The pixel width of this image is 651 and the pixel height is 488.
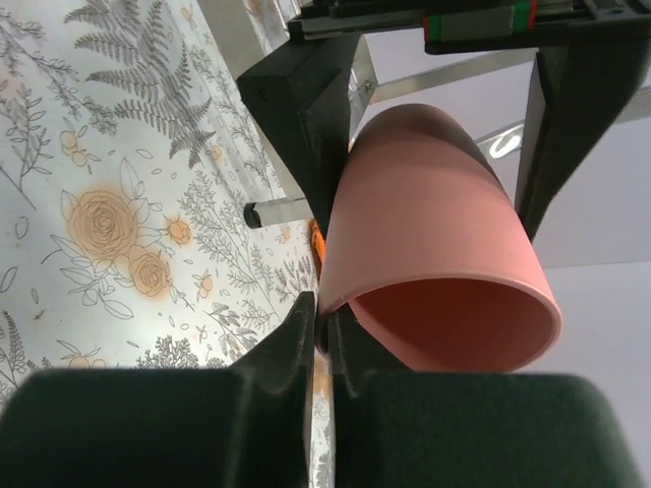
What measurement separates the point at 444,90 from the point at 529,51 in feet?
0.580

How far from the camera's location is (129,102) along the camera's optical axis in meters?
0.250

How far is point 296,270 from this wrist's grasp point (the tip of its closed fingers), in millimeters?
274

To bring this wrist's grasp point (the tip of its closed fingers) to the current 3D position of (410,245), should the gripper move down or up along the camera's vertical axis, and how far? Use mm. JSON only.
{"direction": "up", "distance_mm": 20}

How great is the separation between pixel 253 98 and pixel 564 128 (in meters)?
0.105

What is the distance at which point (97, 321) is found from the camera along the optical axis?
0.700ft

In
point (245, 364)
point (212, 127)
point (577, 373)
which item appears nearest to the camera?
point (245, 364)

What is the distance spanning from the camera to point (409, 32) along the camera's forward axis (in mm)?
570

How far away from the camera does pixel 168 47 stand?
0.938 feet

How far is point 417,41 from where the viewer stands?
1.883ft

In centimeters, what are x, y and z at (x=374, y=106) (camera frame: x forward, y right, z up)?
(63.7, 7.8, 22.7)

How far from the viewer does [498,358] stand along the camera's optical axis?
0.145 meters

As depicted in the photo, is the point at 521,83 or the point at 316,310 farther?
the point at 521,83

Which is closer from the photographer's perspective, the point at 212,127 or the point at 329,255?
the point at 329,255

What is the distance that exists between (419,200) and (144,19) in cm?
25.4

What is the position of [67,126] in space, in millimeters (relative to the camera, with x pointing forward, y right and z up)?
(211, -138, 65)

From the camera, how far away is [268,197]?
1.264 ft

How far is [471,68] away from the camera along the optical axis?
0.462m

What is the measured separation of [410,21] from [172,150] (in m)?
0.207

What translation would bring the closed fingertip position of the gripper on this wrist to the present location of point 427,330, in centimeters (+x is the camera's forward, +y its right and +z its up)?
(1.8, 4.4, -1.5)

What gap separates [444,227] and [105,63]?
0.761 feet

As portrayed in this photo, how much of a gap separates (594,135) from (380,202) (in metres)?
0.067

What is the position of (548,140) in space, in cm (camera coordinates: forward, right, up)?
(12.5, 7.0, 3.4)

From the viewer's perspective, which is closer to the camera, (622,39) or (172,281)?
(622,39)

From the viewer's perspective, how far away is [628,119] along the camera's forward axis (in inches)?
10.88

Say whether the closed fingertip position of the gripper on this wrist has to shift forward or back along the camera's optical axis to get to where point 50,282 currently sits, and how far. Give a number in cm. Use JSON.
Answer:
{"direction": "forward", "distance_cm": 4.5}

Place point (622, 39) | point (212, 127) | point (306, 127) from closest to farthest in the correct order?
1. point (622, 39)
2. point (306, 127)
3. point (212, 127)
